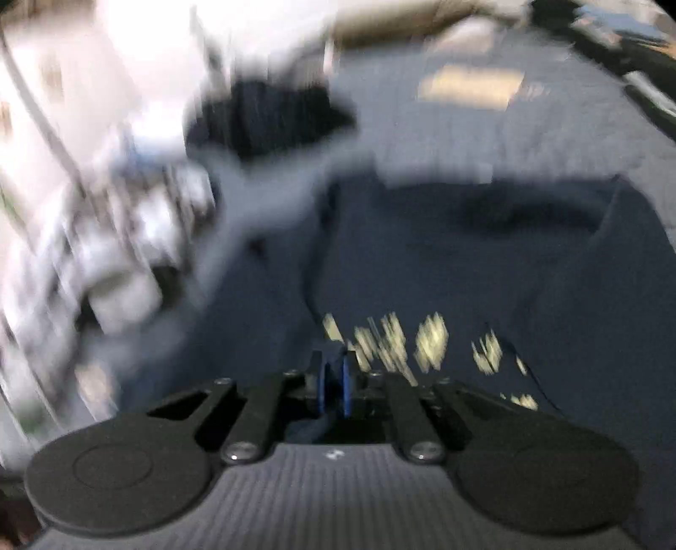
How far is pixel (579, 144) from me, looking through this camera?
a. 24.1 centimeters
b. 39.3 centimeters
a
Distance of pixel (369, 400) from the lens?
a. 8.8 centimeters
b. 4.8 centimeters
a
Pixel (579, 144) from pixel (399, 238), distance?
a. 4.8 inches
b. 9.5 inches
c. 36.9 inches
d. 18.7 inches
b
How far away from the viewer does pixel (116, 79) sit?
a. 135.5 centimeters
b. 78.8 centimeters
a
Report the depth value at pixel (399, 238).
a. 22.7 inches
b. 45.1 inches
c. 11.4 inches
c
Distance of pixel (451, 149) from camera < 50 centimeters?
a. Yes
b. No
a
